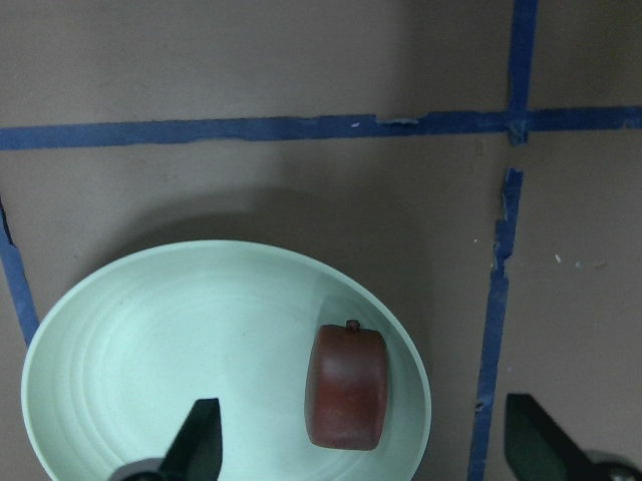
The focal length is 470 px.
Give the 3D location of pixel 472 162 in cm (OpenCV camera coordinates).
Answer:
(6.8, -3.6, 21.2)

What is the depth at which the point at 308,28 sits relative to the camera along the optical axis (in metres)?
0.190

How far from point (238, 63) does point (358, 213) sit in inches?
3.31

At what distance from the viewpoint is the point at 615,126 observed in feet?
0.681

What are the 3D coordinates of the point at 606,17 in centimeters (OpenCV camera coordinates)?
(11.7, -9.3, 19.1)

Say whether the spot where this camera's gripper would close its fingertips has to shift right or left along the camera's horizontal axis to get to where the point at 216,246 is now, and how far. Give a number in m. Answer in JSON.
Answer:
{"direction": "left", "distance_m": 0.058}

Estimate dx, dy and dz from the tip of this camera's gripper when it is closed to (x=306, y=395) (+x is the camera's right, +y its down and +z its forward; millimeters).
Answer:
(-21, 16, 63)

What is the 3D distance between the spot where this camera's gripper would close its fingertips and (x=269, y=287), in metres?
0.085

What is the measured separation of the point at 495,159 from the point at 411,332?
0.314ft

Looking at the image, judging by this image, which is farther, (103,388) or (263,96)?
(103,388)

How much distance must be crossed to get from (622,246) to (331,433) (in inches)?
6.62

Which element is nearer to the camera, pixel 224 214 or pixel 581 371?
pixel 224 214

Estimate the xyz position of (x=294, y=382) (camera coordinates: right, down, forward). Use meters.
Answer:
(-0.016, 0.075, 0.248)

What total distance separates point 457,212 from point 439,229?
0.038ft

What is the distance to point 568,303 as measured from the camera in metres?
0.240

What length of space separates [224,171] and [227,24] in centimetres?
6.1

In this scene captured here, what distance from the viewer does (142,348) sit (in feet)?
0.779

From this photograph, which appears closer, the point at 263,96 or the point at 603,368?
the point at 263,96

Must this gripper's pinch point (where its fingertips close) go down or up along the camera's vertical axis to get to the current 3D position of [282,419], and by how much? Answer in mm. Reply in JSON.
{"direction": "down", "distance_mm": 40}

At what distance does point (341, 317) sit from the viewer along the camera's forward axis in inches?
9.08

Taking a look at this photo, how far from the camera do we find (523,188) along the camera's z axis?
0.711ft

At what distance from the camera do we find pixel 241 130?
0.203 meters

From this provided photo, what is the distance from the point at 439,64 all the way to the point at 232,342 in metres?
0.164

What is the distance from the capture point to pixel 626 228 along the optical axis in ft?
0.741

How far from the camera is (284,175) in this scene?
0.211 meters
